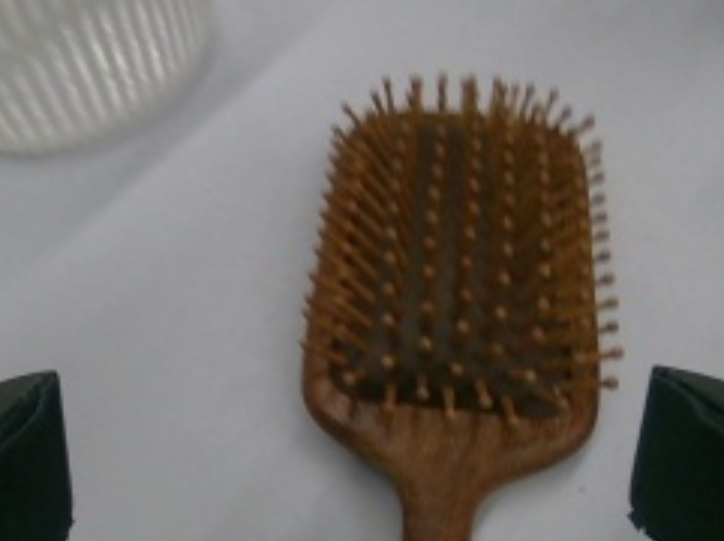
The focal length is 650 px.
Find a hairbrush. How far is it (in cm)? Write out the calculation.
Pixel: (449, 347)
Edge pixels: (304, 398), (599, 398)
Apparent size = 599 − 304 = 295 px
Physical size ≈ 7.7 cm
Distance = focal length × physical size / apparent size = 650 × 7.7 / 295 = 17.0 cm
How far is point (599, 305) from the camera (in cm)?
20.1
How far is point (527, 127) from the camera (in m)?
0.208
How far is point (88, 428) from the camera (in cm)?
19.6
